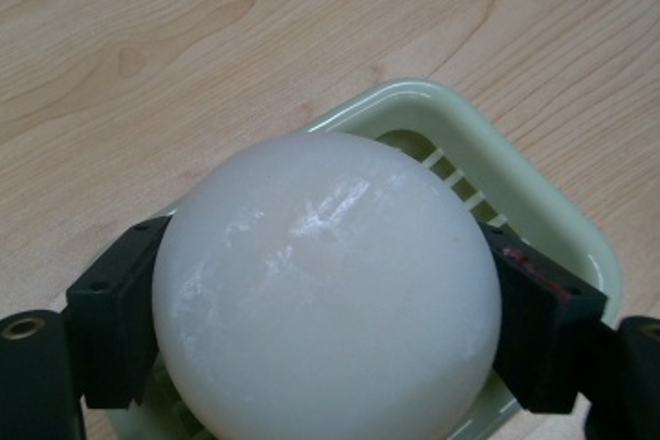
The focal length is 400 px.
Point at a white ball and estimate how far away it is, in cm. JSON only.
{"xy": [329, 290], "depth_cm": 5.8}
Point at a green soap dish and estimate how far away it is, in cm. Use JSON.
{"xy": [409, 114], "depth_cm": 11.9}
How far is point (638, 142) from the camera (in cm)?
14.6
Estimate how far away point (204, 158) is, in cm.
14.3
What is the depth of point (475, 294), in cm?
6.1
